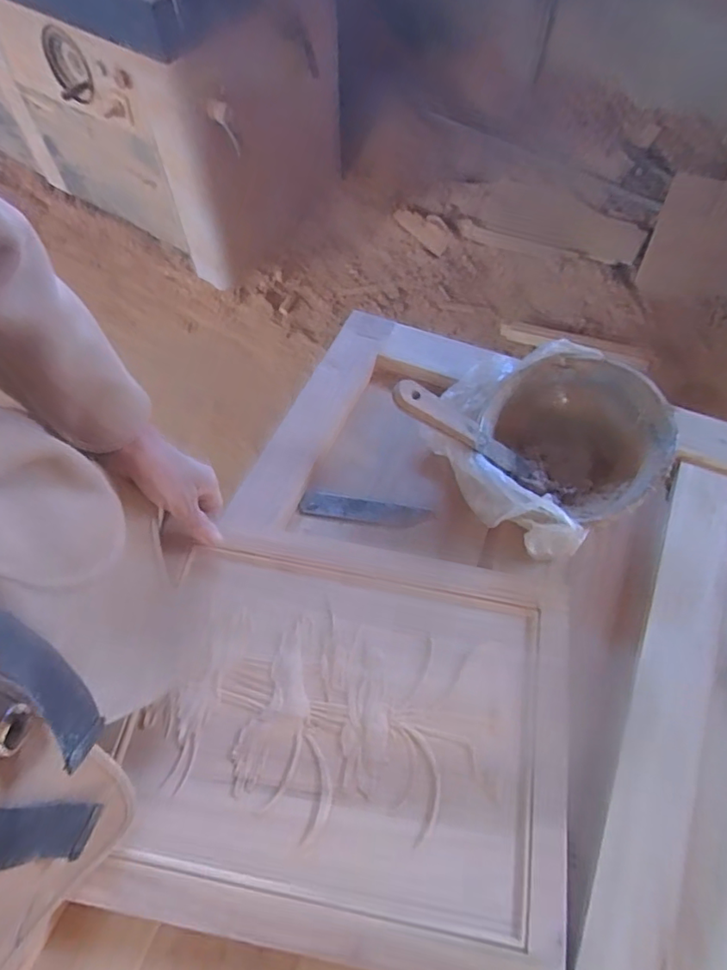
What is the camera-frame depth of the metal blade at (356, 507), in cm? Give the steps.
Edge pixels: (300, 501), (424, 521)
Actual size across the view ≈ 12.9 cm
Apparent size = √((424 − 300)² + (521 − 501)²) = 126 px
Focal length ≈ 560 px
Depth = focal length × actual size ÷ apparent size = 560 × 12.9 ÷ 126 = 57.3 cm
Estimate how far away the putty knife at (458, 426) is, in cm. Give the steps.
Edge pixels: (393, 387), (543, 483)
Actual size across the view ≈ 17.5 cm
Apparent size = √((543 − 393)² + (483 − 387)²) = 178 px
Depth = focal length × actual size ÷ apparent size = 560 × 17.5 ÷ 178 = 55.1 cm
